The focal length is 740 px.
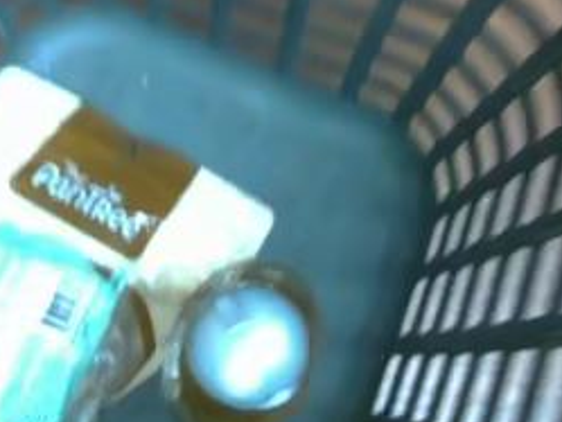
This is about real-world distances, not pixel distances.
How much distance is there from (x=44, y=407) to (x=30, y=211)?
0.086 meters

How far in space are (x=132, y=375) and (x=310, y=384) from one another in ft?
0.271

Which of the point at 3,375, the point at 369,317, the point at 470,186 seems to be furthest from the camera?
the point at 369,317

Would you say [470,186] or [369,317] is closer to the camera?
[470,186]

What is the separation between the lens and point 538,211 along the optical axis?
24.3 cm

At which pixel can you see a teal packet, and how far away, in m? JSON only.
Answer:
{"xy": [23, 375], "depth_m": 0.290}

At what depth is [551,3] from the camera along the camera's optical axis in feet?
0.778

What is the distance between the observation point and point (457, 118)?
1.034 feet

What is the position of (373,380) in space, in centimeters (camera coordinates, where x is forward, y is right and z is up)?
(34.2, 4.2, -7.7)

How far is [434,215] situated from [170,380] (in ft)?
0.472

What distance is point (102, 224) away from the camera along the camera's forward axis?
0.325 m

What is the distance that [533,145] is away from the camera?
261mm

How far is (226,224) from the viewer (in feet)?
1.140

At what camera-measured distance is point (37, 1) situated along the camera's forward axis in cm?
34.8

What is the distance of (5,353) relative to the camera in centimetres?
29.1

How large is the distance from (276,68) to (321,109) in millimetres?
31

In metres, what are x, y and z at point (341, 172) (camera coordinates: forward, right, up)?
(0.373, 0.030, 0.020)

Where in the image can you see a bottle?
[238,355]

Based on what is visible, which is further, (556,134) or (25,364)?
(25,364)
